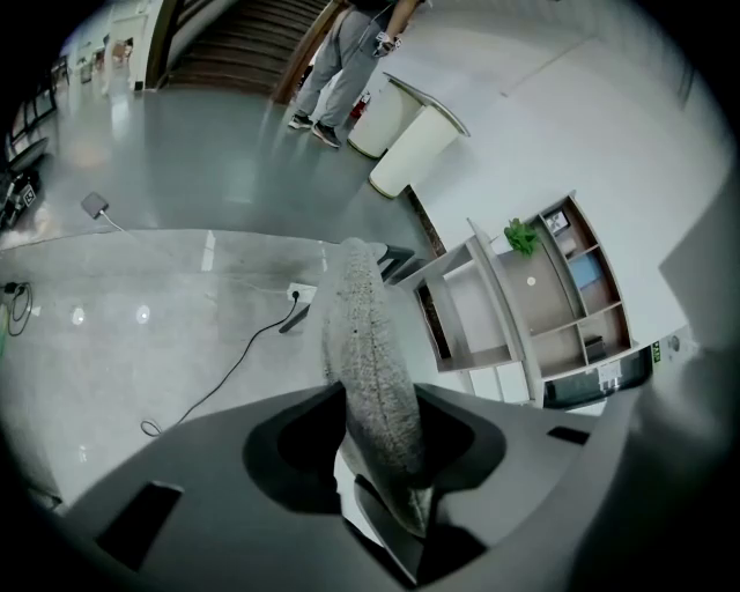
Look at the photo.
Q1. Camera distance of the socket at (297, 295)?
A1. ~31.9 inches.

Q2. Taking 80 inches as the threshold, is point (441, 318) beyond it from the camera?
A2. No.

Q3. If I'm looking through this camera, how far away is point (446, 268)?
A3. ~43.2 inches.

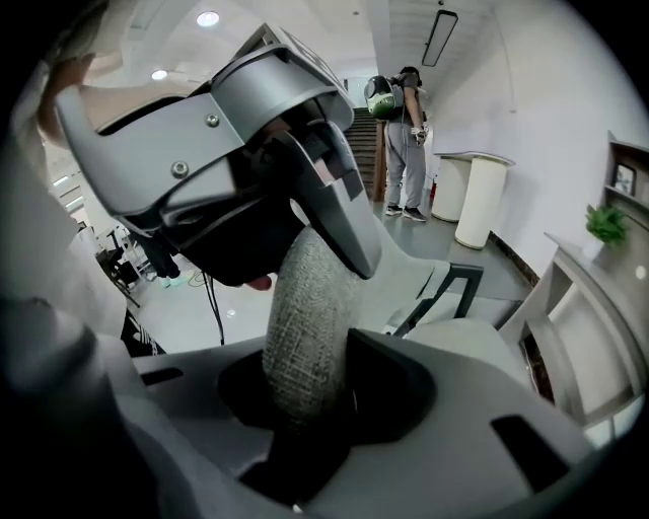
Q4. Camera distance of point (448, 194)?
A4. ~53.3 inches.

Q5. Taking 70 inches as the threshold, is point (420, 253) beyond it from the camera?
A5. No.

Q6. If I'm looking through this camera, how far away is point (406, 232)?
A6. ~51.3 inches.

